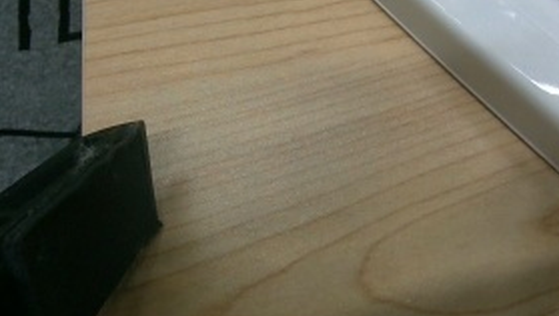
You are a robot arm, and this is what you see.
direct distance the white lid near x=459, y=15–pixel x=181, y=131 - 0.075 m
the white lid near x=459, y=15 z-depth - 0.102 m
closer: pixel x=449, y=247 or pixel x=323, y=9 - Pixel x=449, y=247
